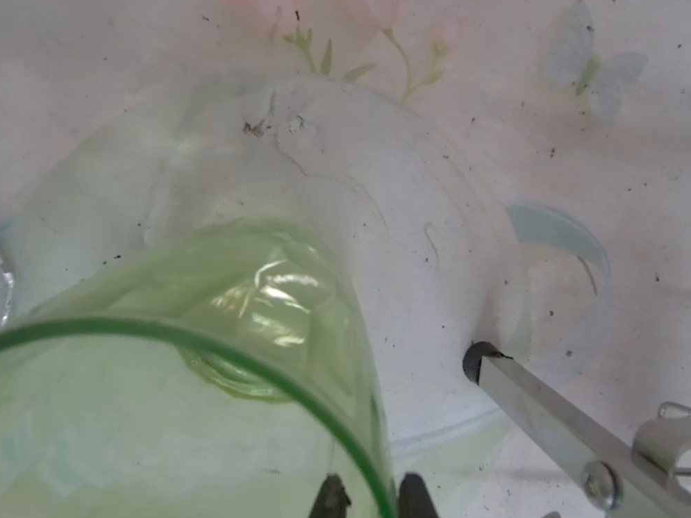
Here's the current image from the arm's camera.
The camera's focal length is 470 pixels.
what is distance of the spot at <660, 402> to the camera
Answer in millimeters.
roughly 208 mm

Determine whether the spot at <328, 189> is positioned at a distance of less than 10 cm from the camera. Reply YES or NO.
NO

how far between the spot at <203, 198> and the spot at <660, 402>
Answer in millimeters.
roughly 214 mm

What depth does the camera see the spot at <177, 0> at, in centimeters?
roughly 15.3 cm

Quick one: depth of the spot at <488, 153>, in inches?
roughly 7.0 in

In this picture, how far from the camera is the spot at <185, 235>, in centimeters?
roughly 16.5 cm

